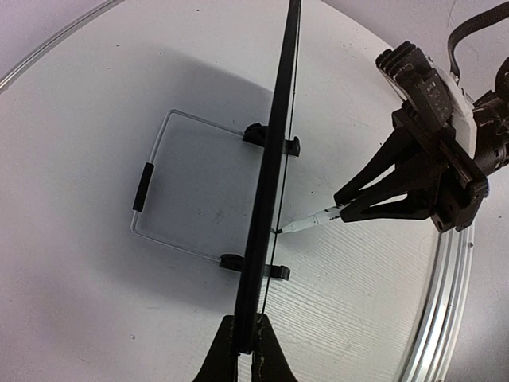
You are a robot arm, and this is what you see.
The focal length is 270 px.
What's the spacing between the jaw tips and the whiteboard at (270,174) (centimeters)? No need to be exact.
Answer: 6
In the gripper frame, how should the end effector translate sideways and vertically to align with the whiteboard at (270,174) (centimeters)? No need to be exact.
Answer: 1 to the right, 6 up
